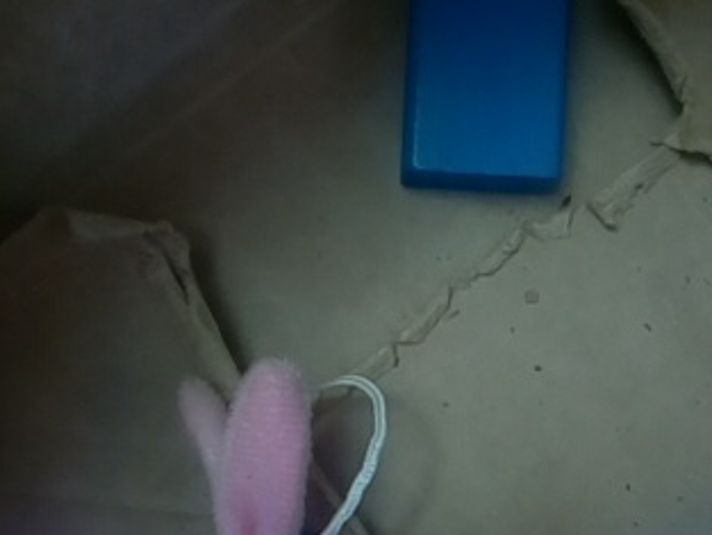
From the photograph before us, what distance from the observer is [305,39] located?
6.54 inches

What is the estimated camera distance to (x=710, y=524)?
0.143m

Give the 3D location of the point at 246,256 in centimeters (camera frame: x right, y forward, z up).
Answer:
(-2.3, 16.1, 0.3)

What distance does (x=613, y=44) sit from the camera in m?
0.164

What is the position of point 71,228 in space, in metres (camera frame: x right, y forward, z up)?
(-0.058, 0.154, 0.008)

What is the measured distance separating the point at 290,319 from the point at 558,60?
0.075m

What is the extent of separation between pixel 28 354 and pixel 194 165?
2.04 inches

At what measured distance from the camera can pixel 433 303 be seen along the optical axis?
0.158 meters

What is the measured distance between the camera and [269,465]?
0.117 meters

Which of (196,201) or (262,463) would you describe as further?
(196,201)

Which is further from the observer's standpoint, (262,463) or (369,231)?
(369,231)

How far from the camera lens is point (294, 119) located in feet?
0.541

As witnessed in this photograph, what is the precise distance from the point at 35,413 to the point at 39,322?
18 mm

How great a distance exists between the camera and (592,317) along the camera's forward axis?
0.510 ft

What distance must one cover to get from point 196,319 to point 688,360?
0.101 metres

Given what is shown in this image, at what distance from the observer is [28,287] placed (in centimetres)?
15.2

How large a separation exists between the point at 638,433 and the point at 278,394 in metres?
0.078

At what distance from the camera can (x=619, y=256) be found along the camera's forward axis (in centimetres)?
15.8

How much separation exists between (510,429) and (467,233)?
0.138ft

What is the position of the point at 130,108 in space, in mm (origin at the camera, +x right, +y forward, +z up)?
(-46, 159, 33)
